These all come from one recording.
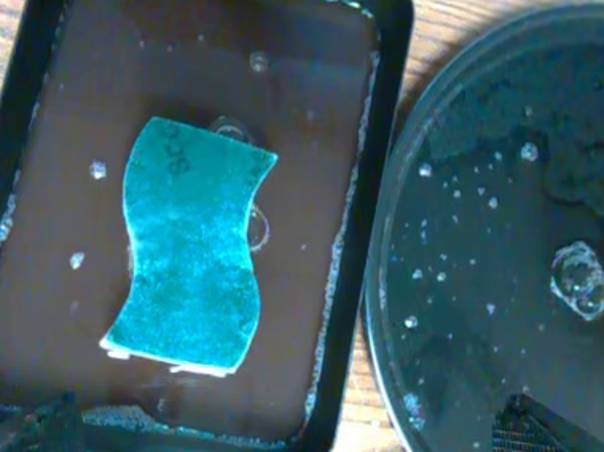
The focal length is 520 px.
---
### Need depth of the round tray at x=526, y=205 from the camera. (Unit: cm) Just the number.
32.6

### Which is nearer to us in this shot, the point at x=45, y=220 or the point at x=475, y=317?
point at x=45, y=220

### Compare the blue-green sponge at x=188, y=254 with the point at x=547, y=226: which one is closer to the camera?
blue-green sponge at x=188, y=254

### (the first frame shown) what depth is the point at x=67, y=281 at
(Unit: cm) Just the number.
25.7

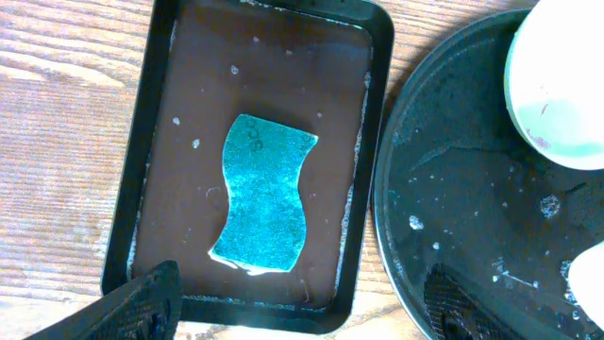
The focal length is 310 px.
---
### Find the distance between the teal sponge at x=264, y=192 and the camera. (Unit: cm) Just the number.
26.2

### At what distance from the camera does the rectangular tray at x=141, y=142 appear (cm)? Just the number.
23.6

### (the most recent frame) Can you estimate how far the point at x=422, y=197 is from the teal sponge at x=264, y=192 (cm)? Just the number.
14.6

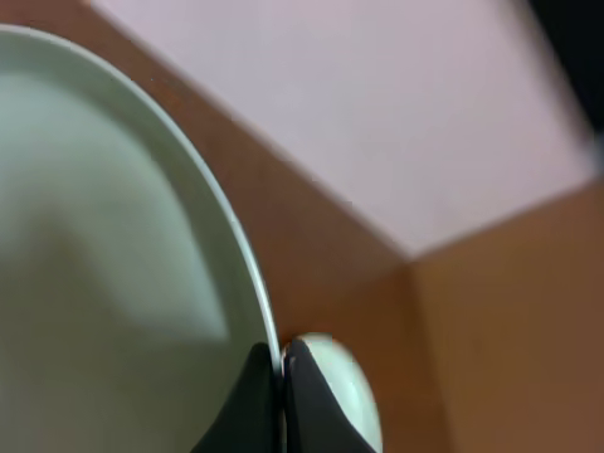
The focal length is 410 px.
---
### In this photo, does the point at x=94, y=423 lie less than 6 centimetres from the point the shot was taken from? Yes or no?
No.

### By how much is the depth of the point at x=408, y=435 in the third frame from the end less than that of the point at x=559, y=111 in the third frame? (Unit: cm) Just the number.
38.2

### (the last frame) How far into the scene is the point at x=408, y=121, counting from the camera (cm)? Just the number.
65.8

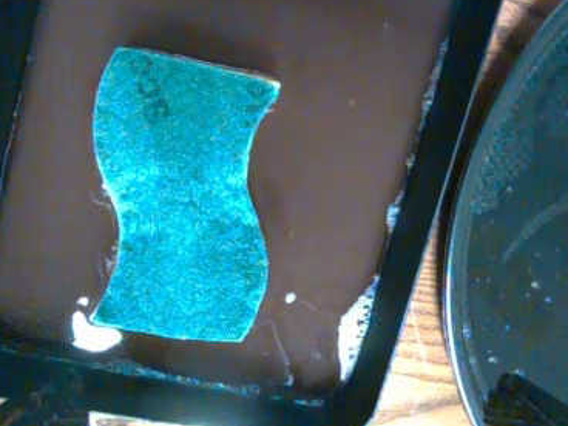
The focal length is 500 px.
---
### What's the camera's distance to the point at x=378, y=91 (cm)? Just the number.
23.5

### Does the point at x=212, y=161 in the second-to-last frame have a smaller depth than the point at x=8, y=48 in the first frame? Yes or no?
No.

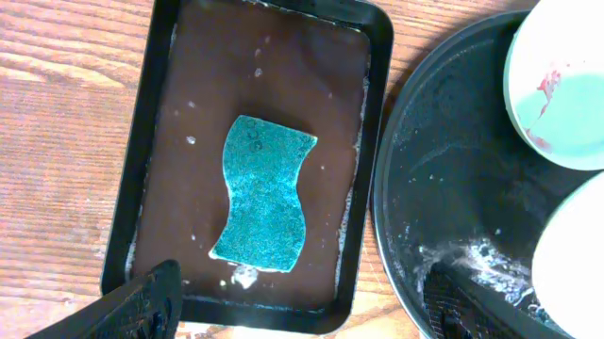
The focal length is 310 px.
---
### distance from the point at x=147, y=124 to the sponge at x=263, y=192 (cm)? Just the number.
10.6

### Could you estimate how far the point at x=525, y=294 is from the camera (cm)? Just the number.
29.9

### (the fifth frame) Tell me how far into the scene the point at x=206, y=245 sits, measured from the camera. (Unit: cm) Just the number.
25.6

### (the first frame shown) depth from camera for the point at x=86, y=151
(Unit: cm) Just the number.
26.6

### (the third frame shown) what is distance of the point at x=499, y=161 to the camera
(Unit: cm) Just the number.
74.6

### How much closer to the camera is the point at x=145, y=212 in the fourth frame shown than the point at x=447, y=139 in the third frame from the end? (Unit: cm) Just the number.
48.0

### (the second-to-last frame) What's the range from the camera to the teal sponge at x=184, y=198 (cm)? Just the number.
21.5

